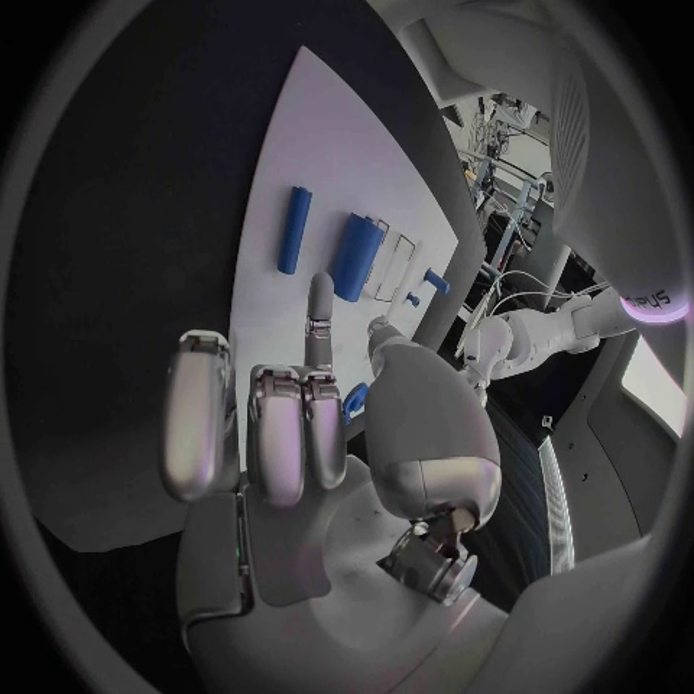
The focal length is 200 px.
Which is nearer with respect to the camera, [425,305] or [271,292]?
[271,292]

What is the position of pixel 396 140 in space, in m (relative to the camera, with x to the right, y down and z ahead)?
(0.051, -0.156, 0.141)

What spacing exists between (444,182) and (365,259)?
19.1 centimetres

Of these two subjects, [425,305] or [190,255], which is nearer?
[190,255]

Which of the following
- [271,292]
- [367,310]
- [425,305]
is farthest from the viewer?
[425,305]

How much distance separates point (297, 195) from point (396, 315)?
22.9 centimetres

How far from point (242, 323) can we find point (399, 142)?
0.198 meters

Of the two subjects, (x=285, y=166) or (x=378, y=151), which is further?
(x=378, y=151)

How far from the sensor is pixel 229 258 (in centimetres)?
11.6

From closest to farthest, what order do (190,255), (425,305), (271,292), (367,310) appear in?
(190,255) → (271,292) → (367,310) → (425,305)

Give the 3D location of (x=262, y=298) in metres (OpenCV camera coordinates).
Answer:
(-0.064, -0.031, 0.147)

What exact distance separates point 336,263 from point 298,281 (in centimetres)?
3.5

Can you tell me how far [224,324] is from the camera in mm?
136

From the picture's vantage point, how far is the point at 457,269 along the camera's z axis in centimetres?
41.8

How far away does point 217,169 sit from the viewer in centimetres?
8.2

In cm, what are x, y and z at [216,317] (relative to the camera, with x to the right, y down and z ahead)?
(-9.5, -1.8, 12.8)

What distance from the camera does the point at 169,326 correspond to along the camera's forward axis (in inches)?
4.12

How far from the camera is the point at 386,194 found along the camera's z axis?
0.556ft

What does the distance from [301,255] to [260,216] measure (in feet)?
0.144

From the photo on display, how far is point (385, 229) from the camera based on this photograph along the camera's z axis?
7.43 inches

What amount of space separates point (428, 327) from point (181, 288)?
49.7 cm

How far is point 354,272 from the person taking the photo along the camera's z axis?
160 millimetres

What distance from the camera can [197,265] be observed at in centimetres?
10.2
